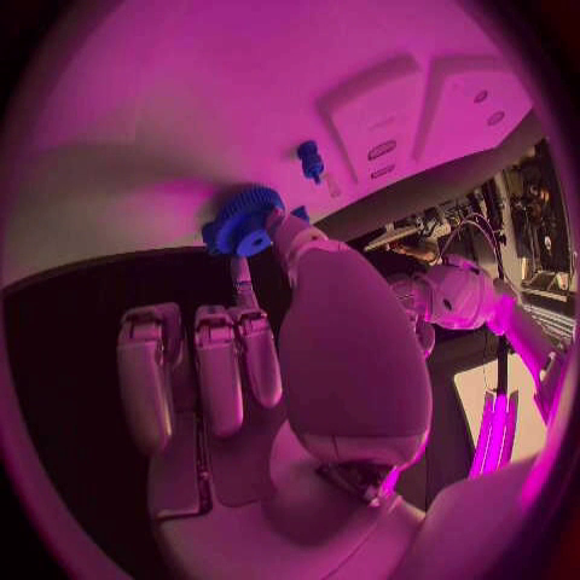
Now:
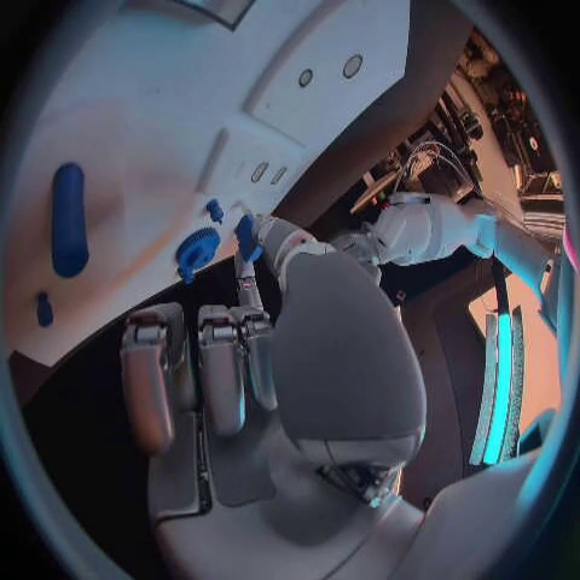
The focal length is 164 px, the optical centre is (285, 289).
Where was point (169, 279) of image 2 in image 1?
[185, 237]
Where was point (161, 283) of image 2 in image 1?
[171, 236]
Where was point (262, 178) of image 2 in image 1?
[371, 162]
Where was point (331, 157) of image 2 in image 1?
[408, 186]
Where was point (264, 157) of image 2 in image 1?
[395, 137]
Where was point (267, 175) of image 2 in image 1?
[375, 163]
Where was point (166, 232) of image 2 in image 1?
[227, 140]
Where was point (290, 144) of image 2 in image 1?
[414, 145]
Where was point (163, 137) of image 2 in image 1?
out of view
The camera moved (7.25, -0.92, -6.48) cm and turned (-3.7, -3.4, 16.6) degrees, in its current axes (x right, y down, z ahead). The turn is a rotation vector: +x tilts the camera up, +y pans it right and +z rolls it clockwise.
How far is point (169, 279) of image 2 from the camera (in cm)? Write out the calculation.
Match in image 1: (185, 237)
Lens distortion: too large to triangulate
Depth by eye ≈ 20.0 cm
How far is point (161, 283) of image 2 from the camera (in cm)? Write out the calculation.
Match in image 1: (171, 236)
Lens distortion: too large to triangulate
Depth by eye ≈ 18.9 cm
